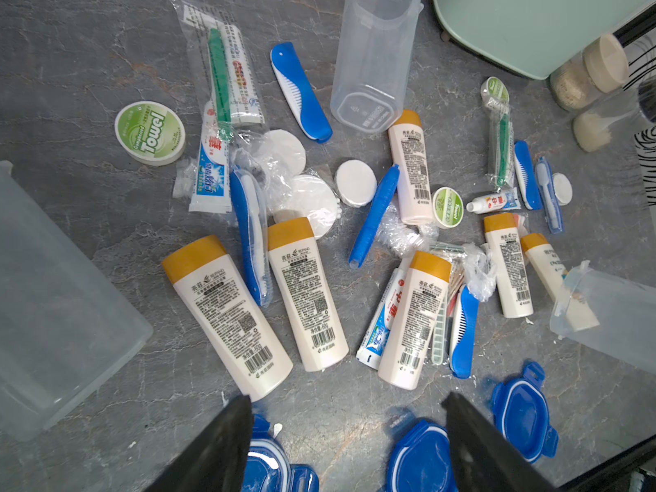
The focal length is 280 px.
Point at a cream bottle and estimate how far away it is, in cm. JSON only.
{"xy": [200, 269], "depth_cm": 19.8}
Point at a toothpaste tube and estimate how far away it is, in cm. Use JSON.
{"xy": [372, 345], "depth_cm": 26.2}
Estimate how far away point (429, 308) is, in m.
0.26
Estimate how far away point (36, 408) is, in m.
0.13
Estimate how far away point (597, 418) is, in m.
0.39
